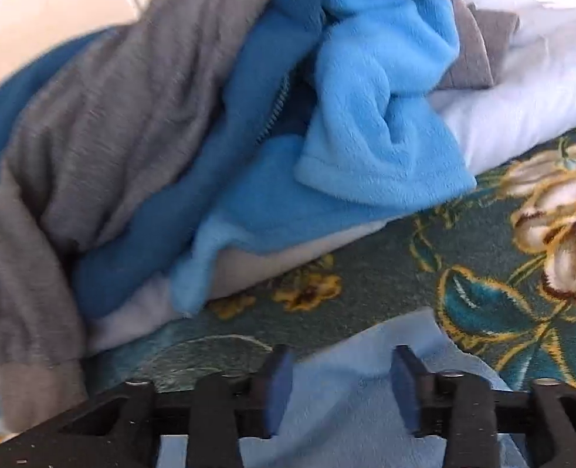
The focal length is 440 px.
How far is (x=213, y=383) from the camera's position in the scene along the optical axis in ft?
0.292

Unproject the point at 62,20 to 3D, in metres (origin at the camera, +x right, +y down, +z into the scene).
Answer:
(-0.847, -0.771, 1.307)

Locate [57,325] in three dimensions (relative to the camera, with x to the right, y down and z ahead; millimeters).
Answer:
(-135, 51, 225)

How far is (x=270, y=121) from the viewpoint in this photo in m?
0.240

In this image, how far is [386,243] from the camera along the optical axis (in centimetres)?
26.7

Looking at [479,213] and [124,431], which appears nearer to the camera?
[124,431]

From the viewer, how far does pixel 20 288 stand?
219 mm

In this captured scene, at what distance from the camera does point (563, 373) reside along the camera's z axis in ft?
0.507

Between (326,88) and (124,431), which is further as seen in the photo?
(326,88)

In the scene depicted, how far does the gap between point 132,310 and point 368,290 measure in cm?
15.3

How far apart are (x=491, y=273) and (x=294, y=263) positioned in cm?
12.2

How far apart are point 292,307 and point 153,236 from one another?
0.092 metres

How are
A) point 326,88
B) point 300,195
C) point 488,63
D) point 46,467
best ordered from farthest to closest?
point 488,63
point 300,195
point 326,88
point 46,467

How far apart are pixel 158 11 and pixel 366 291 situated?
0.218 meters

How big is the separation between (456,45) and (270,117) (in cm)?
12.4

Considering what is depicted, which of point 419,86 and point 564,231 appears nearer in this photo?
point 564,231

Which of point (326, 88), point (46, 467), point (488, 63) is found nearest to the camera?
point (46, 467)

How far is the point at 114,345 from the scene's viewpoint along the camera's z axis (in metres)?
0.288

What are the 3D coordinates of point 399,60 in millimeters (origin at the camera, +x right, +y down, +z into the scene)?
(60, -98, 226)

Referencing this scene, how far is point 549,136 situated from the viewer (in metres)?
0.264

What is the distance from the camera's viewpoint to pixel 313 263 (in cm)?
27.9

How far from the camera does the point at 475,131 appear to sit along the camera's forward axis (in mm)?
254

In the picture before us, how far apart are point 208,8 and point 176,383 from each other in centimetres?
22.1
